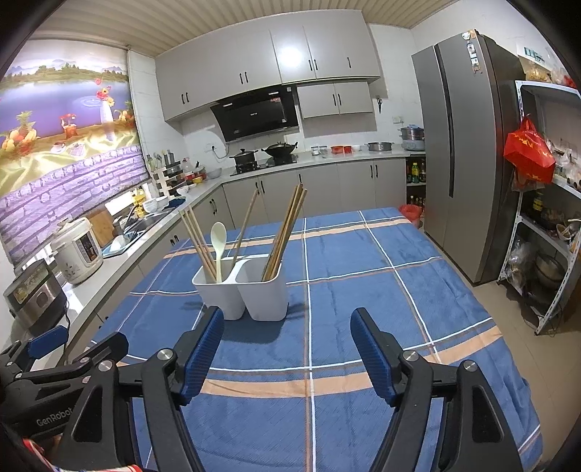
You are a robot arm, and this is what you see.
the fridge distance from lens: 1.076 meters
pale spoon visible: true
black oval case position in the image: not in the image
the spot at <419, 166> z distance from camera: 2.040 meters
